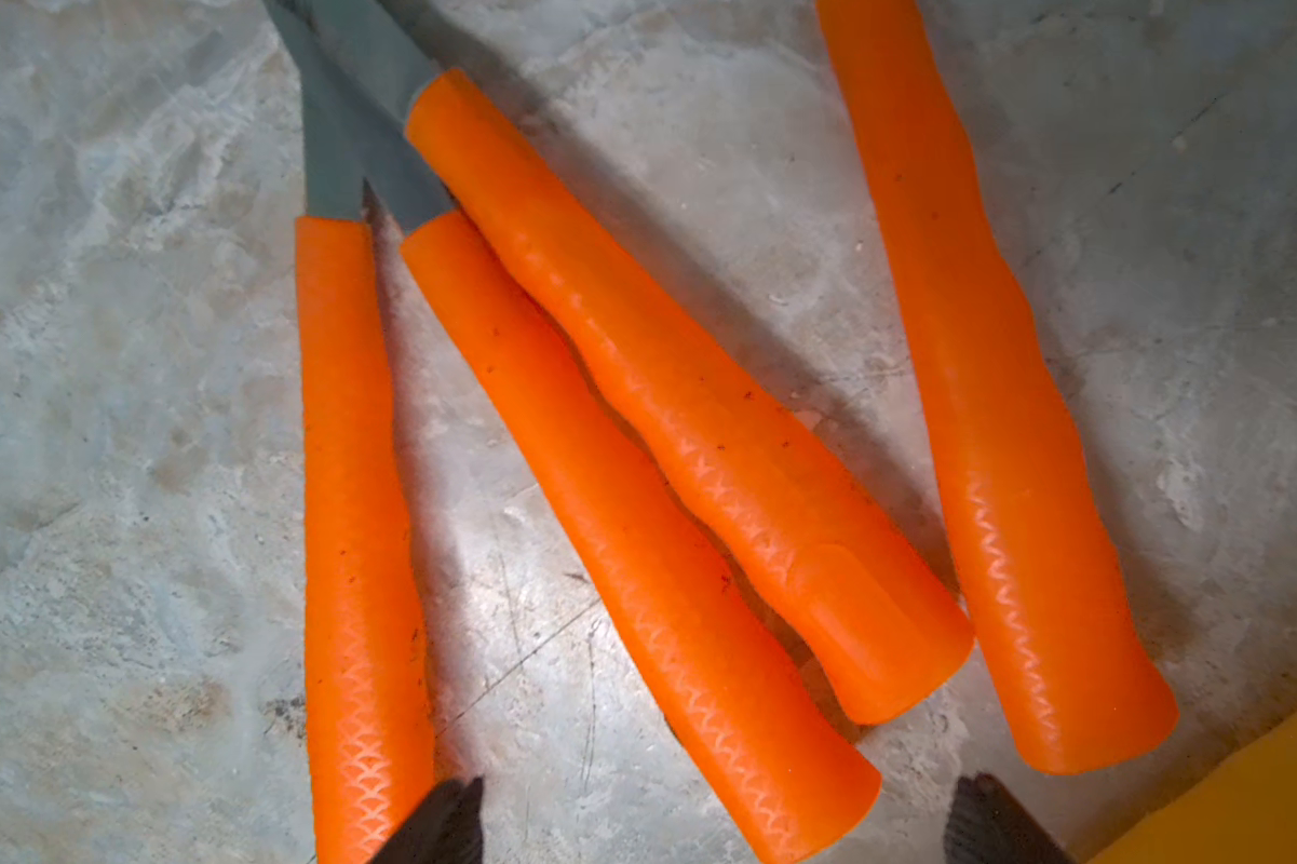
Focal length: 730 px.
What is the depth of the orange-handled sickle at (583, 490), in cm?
14.4
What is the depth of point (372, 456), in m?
0.15
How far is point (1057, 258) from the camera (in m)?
0.14
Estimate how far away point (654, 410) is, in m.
0.14
